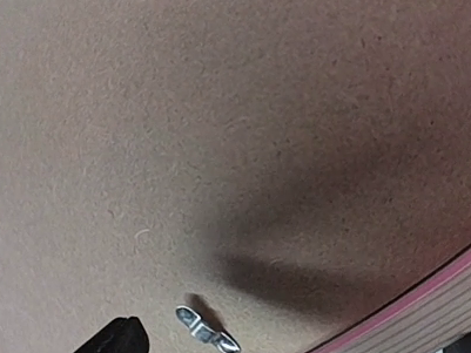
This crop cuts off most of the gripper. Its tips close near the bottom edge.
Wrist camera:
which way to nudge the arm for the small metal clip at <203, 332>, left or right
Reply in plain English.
The side of the gripper that the small metal clip at <203, 332> is on is the left.
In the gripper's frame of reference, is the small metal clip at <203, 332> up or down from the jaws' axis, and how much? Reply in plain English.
The up/down move of the end effector in its own frame that lines it up with the small metal clip at <203, 332> is 1.0 inches down.
